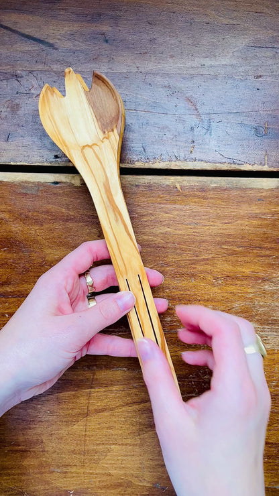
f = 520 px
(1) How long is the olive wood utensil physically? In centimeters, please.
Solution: 26.2 centimetres
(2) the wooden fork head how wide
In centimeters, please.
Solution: 6.9 centimetres
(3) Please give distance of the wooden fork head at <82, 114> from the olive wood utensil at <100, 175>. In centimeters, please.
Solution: 5.4 centimetres
